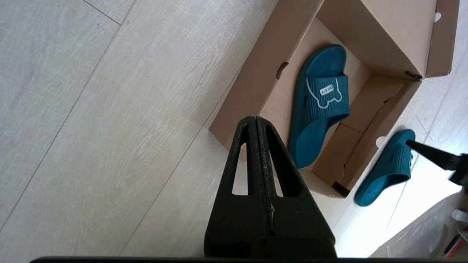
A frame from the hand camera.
| the slipper at 320,109 est. width | 11.7 centimeters. |
| depth to the shoebox at 393,38 | 43.6 centimeters. |
| longest extent of the slipper at 320,109 | 25.4 centimeters. |
